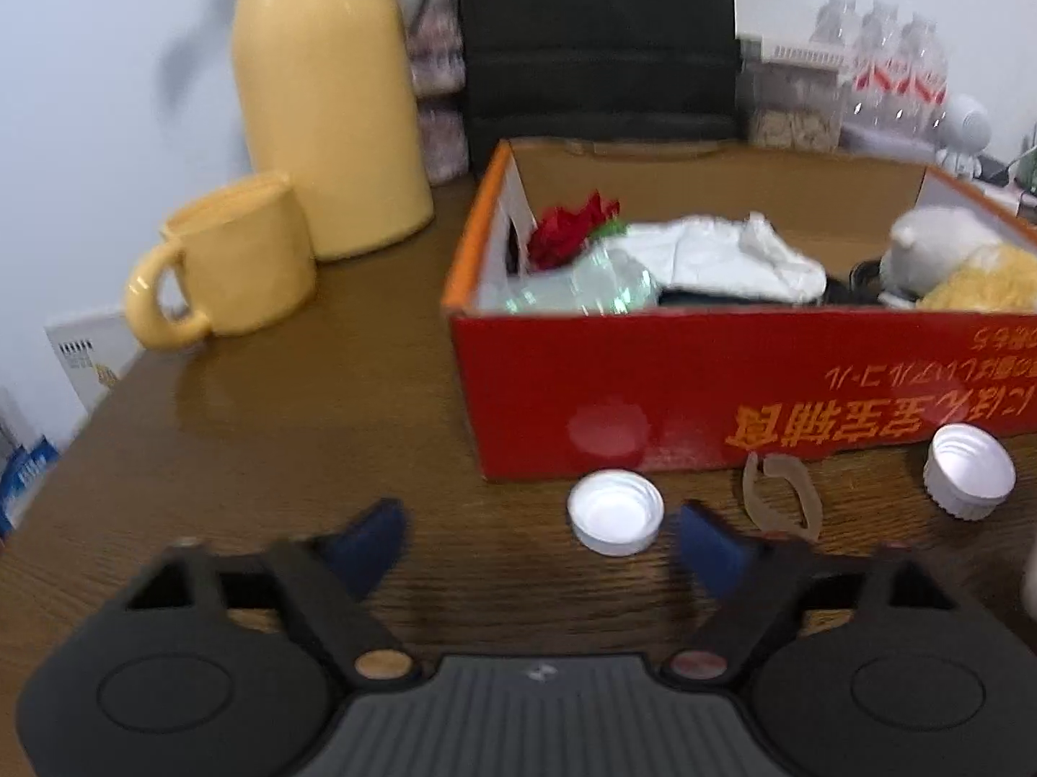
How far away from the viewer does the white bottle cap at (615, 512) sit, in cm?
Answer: 17
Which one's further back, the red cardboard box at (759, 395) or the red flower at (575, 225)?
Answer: red flower
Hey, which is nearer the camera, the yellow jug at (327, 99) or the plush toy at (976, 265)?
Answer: plush toy
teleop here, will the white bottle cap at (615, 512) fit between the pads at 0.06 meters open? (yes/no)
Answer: yes
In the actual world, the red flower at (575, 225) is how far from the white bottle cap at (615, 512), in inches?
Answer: 6
